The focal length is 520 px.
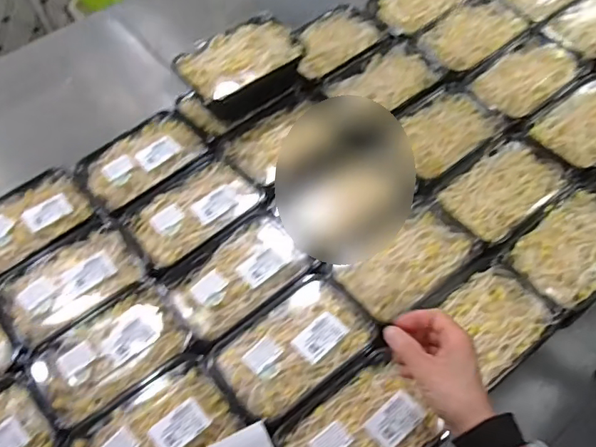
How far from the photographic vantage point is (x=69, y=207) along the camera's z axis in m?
0.752

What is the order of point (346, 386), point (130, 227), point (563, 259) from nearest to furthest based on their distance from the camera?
point (346, 386) < point (563, 259) < point (130, 227)

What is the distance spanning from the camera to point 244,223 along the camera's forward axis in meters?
0.719

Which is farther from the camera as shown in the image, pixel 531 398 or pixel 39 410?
pixel 531 398

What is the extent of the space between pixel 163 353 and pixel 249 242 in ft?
0.600

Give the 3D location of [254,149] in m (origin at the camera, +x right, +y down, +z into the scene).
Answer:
(-0.064, -0.101, 0.793)

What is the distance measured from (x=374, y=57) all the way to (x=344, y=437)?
61.6 cm

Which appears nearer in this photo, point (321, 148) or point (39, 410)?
point (39, 410)

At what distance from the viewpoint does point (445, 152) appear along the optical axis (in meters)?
0.777

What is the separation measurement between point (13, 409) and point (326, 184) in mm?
488

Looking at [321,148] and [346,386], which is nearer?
[346,386]

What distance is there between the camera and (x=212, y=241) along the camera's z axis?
2.323ft

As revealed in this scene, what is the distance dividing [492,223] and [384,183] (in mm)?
161

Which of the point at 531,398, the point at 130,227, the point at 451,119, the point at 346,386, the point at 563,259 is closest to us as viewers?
the point at 346,386

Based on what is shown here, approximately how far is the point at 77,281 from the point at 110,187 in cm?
15.8

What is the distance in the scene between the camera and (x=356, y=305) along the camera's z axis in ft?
2.079

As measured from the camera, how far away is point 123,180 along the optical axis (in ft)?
2.549

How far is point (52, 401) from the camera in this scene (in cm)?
58.5

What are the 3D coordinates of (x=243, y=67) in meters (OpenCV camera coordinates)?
(-0.078, -0.218, 0.804)

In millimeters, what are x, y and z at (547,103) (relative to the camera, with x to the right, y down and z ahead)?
(377, -173, 821)

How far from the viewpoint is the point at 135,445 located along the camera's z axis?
1.779 feet

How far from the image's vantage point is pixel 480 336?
595 millimetres

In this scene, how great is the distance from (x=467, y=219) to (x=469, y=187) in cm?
5.2
